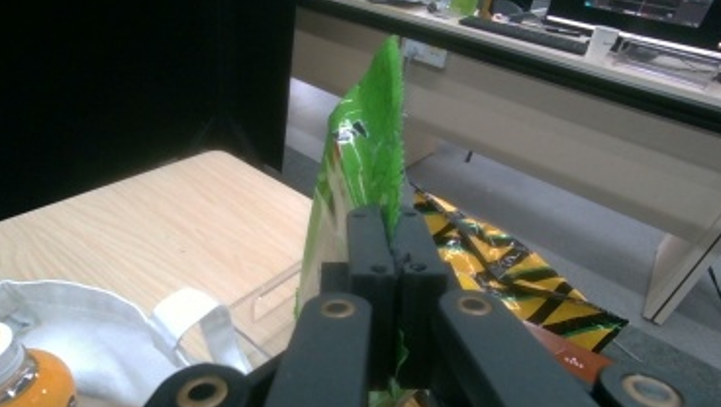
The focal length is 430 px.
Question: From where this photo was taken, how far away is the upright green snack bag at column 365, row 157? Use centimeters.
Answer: About 14.4 cm.

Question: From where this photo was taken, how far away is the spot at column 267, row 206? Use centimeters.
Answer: About 59.8 cm.

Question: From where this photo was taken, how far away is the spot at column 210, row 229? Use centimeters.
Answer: About 53.8 cm.

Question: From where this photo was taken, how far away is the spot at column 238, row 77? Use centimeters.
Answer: About 148.5 cm.

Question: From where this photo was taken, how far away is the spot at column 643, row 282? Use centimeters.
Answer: About 165.8 cm.

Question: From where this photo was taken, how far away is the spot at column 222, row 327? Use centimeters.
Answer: About 31.3 cm.

